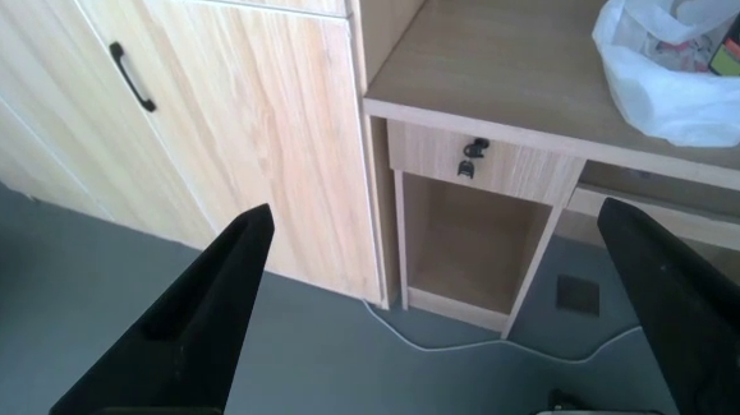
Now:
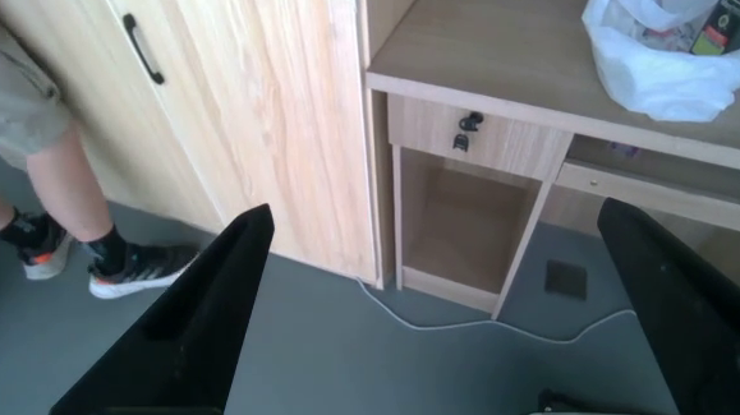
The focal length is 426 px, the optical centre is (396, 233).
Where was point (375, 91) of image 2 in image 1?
[373, 117]
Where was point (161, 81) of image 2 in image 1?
[153, 108]
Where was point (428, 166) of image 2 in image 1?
[432, 184]
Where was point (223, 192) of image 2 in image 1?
[221, 216]
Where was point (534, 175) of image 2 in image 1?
[544, 200]
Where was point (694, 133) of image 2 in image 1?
[717, 158]
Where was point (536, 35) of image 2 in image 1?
[542, 51]
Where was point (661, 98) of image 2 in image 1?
[681, 123]
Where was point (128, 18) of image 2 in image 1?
[115, 46]
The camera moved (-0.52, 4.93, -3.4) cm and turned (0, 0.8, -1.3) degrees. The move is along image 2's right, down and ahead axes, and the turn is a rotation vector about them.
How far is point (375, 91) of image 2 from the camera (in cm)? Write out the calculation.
In image 1: (373, 117)
Lens distortion: small
With the camera's turn undone = (373, 117) rotated by (0, -0.8, 1.3) degrees = (370, 116)
Shift in y = 116 - 91 = 25 px
Pixels from centre = 116 - 233 = -117 px
Depth = (focal length × move down - pixels from centre × move ahead) / shift = (426 × 4.93 - (-117) × (-3.4)) / 25 = (2100.18 - 397.8) / 25 = 1702.38 / 25 = 68.1 cm
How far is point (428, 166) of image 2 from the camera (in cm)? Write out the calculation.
In image 1: (432, 184)
Lens distortion: small
With the camera's turn undone = (432, 184) rotated by (0, -0.8, 1.3) degrees = (427, 185)
Shift in y = 185 - 166 = 19 px
Pixels from centre = 185 - 233 = -48 px
Depth = (focal length × move down - pixels from centre × move ahead) / shift = (426 × 4.93 - (-48) × (-3.4)) / 19 = (2100.18 - 163.2) / 19 = 1936.98 / 19 = 101.9 cm
